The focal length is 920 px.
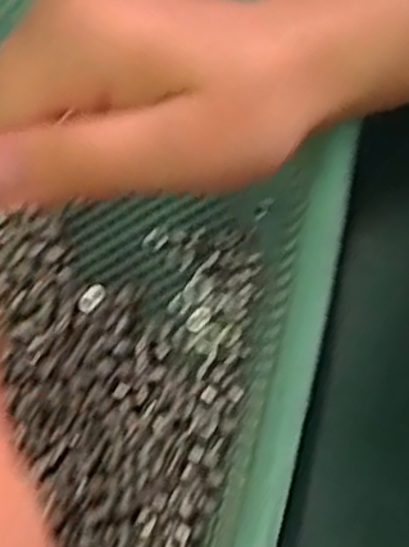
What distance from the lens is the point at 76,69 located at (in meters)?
0.226

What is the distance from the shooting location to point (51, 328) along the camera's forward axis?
1.175 feet

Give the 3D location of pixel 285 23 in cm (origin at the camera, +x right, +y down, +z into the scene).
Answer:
(2.3, -7.1, 25.7)

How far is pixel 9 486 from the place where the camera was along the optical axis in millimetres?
233

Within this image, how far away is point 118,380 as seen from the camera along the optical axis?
0.352 metres

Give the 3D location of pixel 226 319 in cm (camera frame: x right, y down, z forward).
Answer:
(0.8, 1.7, 35.2)

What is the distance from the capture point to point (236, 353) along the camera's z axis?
34.9 centimetres

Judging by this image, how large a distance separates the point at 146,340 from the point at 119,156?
0.456ft

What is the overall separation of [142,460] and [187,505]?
0.075 ft

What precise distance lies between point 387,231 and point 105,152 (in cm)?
22.6

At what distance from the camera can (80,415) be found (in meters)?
0.351

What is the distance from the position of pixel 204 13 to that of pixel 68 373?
0.496 ft

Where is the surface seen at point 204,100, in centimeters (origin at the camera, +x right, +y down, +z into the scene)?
(0.0, -4.3, 23.0)

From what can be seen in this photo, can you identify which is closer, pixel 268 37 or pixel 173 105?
pixel 173 105

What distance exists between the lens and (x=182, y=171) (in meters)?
0.235

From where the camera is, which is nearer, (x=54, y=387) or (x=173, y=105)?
(x=173, y=105)

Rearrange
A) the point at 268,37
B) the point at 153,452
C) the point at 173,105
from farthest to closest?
1. the point at 153,452
2. the point at 268,37
3. the point at 173,105

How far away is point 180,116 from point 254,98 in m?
0.023

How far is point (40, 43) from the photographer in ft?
0.737

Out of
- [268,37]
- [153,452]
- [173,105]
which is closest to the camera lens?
[173,105]

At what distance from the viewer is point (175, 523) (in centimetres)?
34.2

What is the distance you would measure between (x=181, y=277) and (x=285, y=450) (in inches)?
3.63
